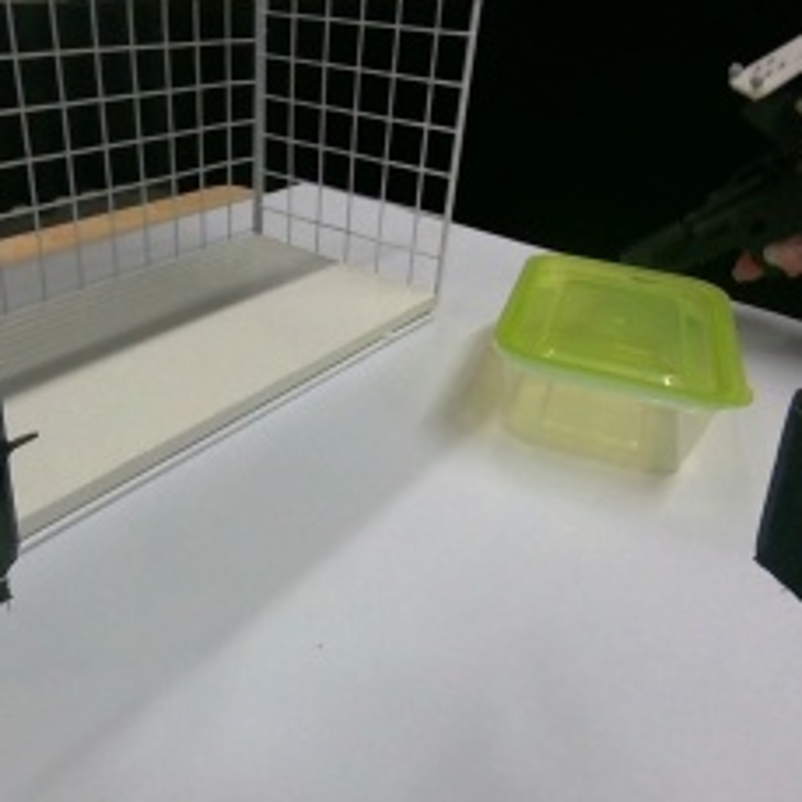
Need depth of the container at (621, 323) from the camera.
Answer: 14.7in
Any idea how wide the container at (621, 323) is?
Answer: 4.3in
